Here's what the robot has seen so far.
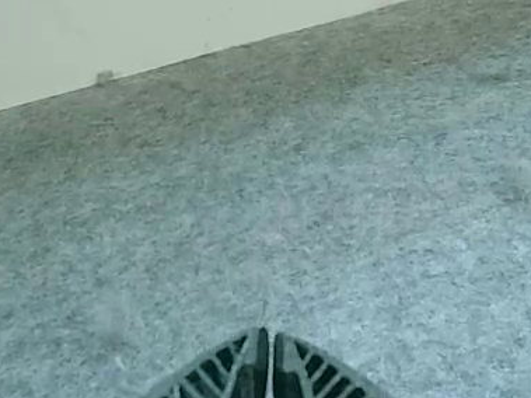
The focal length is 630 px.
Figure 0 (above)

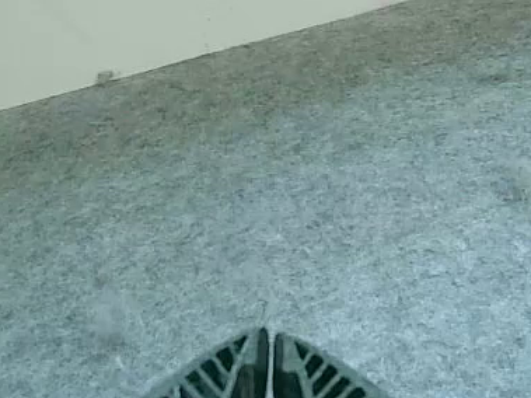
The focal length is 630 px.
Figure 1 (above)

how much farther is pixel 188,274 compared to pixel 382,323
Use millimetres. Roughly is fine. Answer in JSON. {"estimate_mm": 41}
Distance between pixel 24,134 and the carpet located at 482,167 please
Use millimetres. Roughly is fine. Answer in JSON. {"estimate_mm": 271}
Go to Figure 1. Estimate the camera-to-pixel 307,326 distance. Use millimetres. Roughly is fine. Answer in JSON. {"estimate_mm": 244}
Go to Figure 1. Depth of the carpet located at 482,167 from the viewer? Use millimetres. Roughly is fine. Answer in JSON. {"estimate_mm": 299}
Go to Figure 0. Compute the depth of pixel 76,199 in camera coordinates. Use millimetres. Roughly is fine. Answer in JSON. {"estimate_mm": 338}
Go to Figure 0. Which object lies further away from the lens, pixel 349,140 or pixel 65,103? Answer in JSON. {"estimate": "pixel 65,103"}
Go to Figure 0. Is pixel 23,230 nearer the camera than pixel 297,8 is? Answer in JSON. {"estimate": true}
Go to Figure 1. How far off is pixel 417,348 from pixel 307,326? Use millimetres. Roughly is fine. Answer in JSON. {"estimate_mm": 44}
